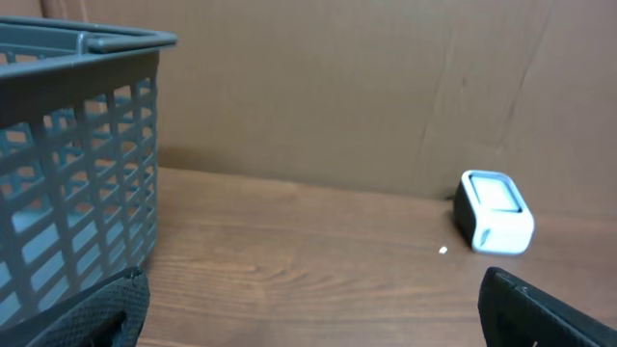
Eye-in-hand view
### the depth at point [464, 247]?
0.506 m

### how far point [462, 184] from point [349, 94]
0.256 m

### point [349, 94] vs point [122, 62], which is further away
point [349, 94]

